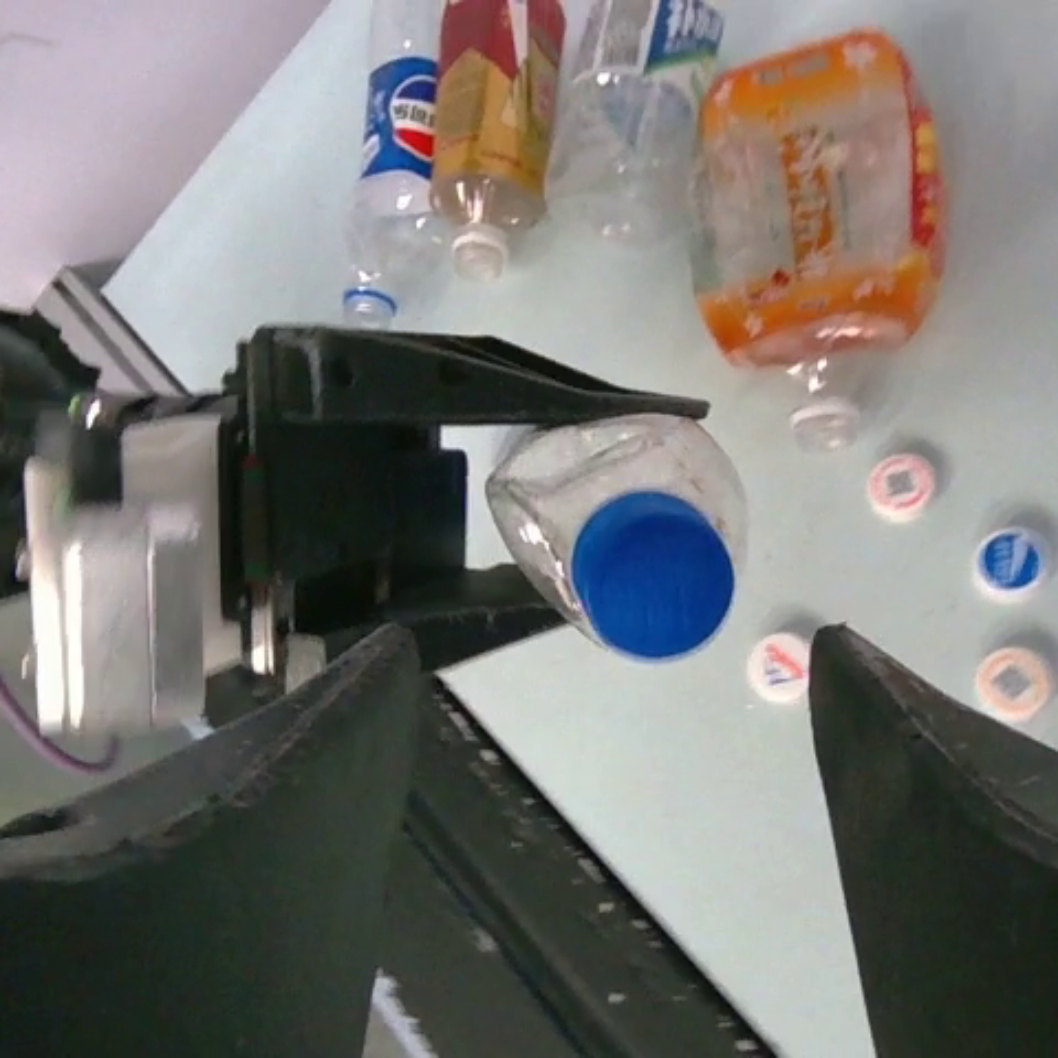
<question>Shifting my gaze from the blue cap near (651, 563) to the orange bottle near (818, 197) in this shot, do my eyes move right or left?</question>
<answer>right</answer>
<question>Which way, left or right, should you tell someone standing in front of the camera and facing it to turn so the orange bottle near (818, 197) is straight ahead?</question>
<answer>left</answer>
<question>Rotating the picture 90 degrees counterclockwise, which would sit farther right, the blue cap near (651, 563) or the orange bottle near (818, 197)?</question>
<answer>the blue cap</answer>
